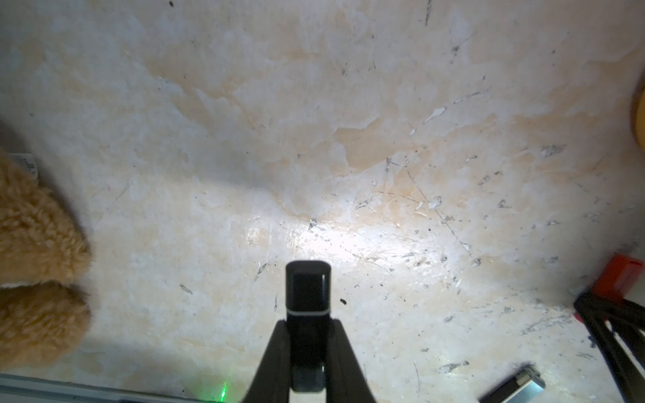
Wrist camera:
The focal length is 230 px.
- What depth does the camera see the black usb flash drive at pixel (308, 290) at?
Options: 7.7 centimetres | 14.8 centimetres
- 7.7 centimetres
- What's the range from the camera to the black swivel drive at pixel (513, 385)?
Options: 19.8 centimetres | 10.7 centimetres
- 19.8 centimetres
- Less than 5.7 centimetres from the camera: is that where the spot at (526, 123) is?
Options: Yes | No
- No
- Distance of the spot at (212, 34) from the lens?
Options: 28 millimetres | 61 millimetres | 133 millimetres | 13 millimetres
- 133 millimetres
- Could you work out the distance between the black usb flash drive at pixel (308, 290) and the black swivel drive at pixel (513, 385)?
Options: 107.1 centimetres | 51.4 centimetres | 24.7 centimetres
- 24.7 centimetres
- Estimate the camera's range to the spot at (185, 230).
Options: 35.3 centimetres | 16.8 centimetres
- 16.8 centimetres
